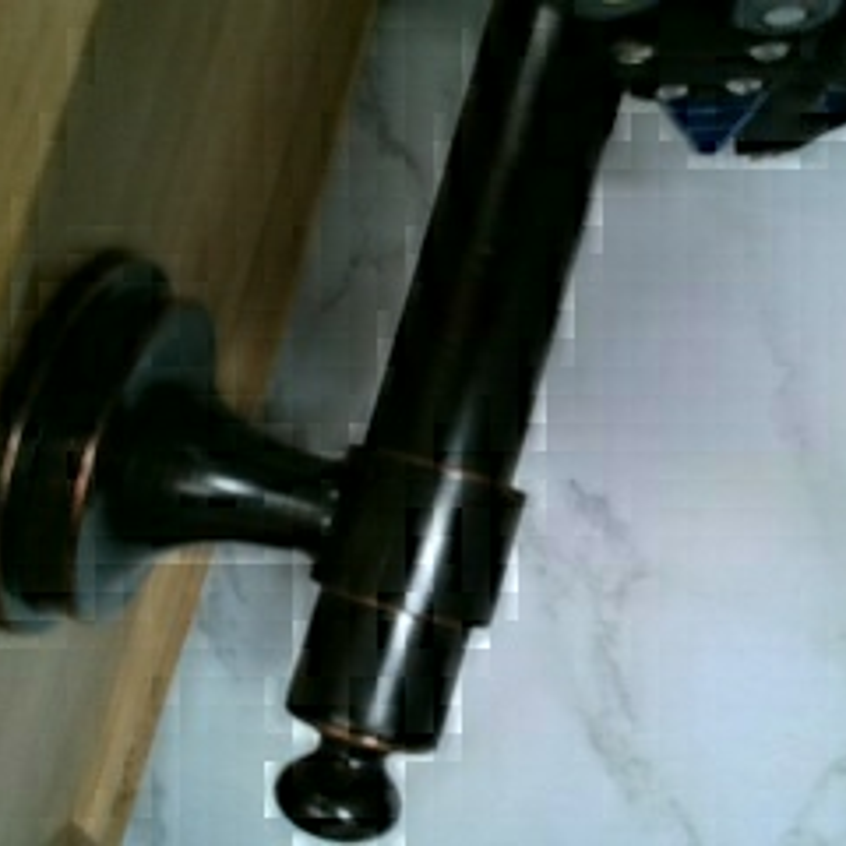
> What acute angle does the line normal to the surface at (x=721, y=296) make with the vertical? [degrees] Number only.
0
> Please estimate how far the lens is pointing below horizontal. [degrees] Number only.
83
